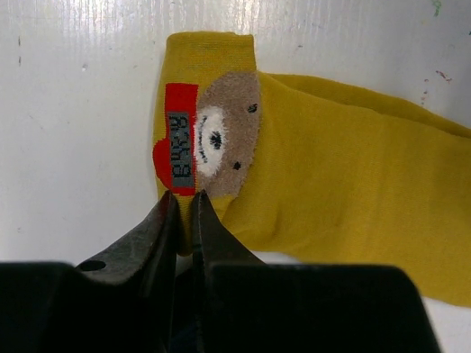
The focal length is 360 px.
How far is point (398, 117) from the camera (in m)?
0.16
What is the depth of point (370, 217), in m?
0.16
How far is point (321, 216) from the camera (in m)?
0.16
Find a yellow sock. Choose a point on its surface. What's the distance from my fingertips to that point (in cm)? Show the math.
Where the fingertips would meet: at (185, 199), depth ~ 14.9 cm
Yellow sock: at (335, 176), depth ~ 15.6 cm
Ahead = object depth - fingertip depth = 15.6 - 14.9 = 0.7 cm
Right of the fingertips ~ 6.6 cm
Down from the fingertips ~ -0.9 cm
Distance = sqrt(ahead**2 + right**2 + down**2) = sqrt(0.7**2 + 6.6**2 + (-0.9)**2) = 6.7 cm
